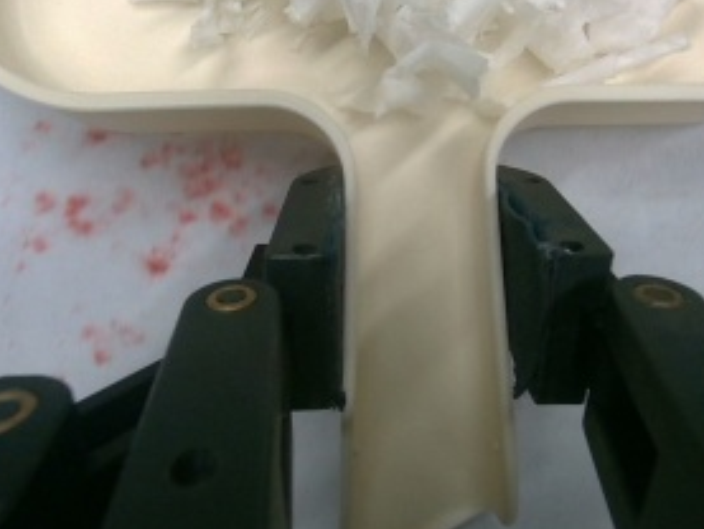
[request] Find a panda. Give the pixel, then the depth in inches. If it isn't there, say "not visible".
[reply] not visible
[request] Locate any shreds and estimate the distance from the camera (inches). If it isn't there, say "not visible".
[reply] (x=420, y=8), 3.9 inches
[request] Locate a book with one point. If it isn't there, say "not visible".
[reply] not visible
